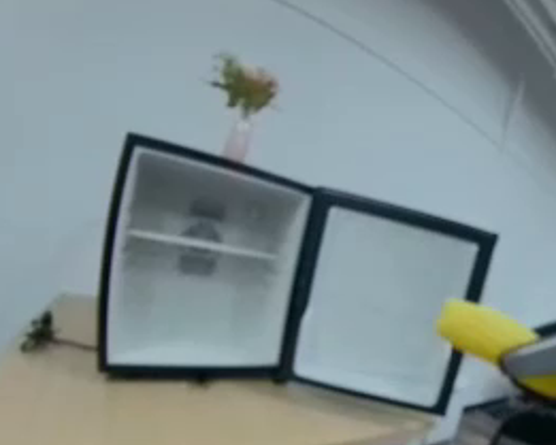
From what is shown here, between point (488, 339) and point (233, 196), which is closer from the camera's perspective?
point (488, 339)

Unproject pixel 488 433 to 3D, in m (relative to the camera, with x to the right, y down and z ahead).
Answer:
(1.515, 1.608, 1.726)

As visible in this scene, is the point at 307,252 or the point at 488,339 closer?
the point at 488,339

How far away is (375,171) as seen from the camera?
168.3 cm

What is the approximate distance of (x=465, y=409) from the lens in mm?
2039

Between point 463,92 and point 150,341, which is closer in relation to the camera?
point 150,341

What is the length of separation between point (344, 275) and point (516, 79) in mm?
2439

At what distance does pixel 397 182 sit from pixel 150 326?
1.389m

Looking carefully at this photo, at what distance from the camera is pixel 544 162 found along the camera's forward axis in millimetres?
2215

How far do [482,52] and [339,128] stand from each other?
1305mm

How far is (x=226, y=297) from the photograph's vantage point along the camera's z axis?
93.5 centimetres

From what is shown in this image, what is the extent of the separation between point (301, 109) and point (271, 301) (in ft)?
3.334

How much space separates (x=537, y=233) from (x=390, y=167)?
1722 mm

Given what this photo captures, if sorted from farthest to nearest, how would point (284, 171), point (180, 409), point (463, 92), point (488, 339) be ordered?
point (463, 92), point (284, 171), point (180, 409), point (488, 339)

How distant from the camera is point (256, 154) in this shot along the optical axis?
1.497m

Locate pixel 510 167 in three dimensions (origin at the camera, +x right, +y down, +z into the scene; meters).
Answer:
(1.662, -0.531, 2.055)

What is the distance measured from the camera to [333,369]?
26.74 inches

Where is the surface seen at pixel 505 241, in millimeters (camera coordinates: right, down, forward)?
(1696, 60, 2063)

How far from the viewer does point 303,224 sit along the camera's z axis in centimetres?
76.9

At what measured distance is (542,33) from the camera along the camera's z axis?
1.527m

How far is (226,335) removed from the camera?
0.930 metres

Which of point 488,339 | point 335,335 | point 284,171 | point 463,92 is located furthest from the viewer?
point 463,92

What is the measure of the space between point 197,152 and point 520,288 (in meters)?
2.681
